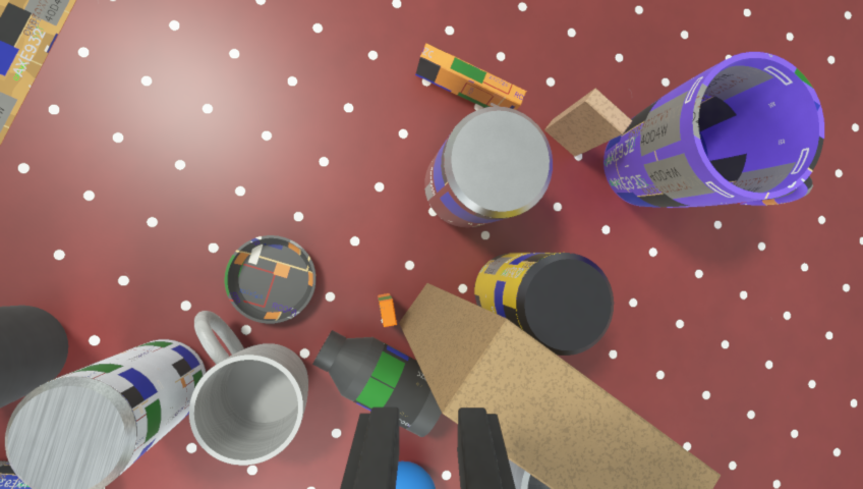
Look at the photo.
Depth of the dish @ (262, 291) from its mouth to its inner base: 0.5 inches
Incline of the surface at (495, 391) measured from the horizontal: 0 deg
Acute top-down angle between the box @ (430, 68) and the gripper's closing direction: 22 deg
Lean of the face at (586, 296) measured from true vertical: 90 deg
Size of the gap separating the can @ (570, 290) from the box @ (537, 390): 0.2 inches
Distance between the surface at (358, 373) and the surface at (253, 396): 4.0 inches
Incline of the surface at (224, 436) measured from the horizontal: 87 deg
